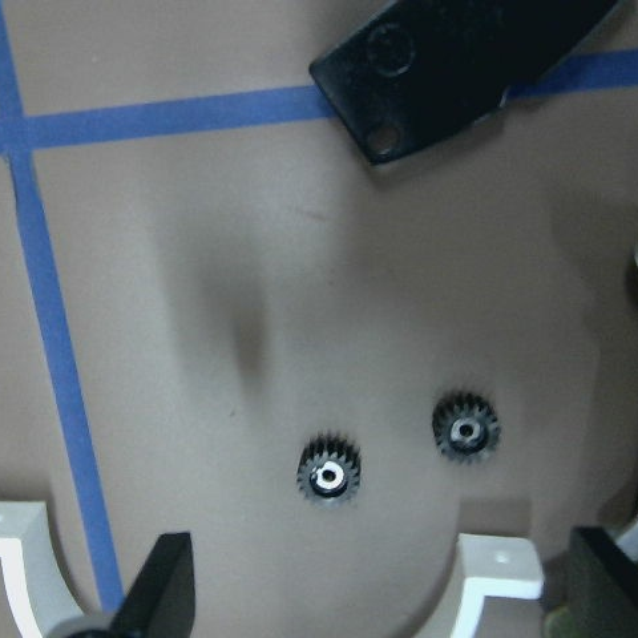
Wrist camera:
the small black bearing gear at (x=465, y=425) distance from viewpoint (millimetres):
209
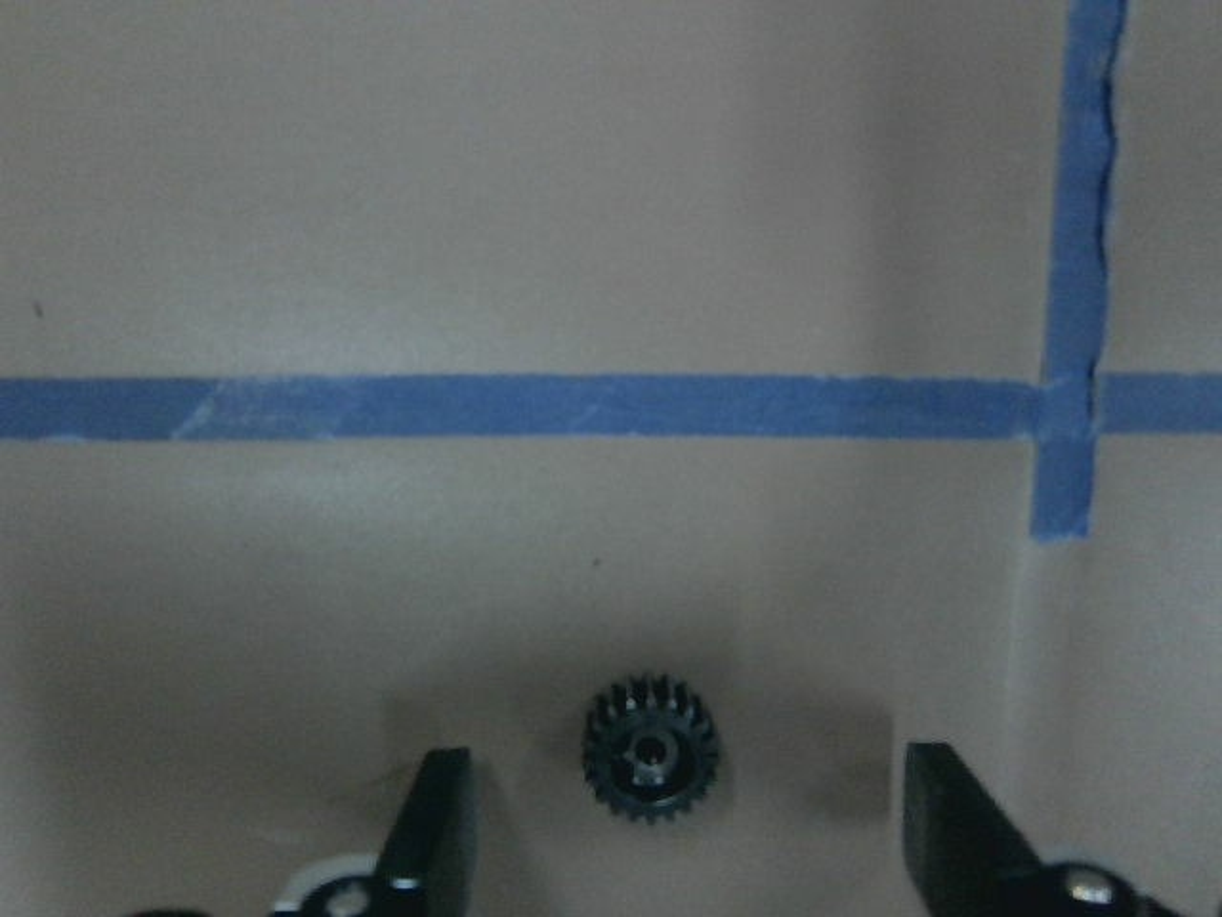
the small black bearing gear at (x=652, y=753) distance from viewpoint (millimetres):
147
